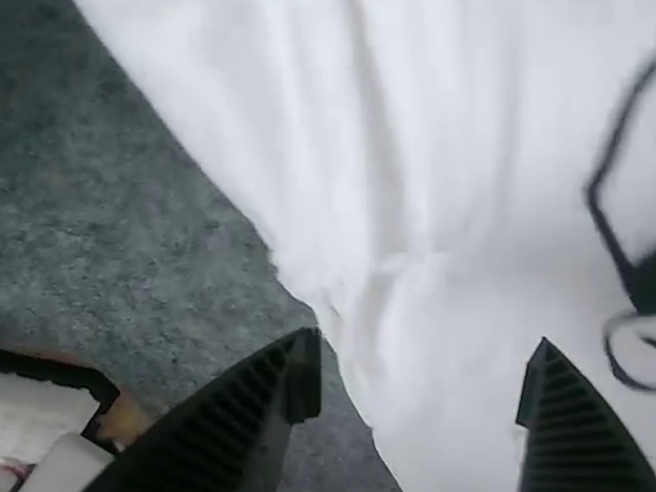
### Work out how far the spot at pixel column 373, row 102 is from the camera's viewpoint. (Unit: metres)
About 0.145 metres.

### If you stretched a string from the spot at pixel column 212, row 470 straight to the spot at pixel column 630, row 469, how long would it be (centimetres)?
About 6.4 centimetres.

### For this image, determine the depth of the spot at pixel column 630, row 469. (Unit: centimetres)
About 8.7 centimetres.

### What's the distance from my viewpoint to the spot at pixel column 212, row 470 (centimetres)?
About 9.0 centimetres.

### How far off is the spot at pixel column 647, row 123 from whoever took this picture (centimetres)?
About 13.4 centimetres.

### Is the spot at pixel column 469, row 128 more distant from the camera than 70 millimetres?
Yep.

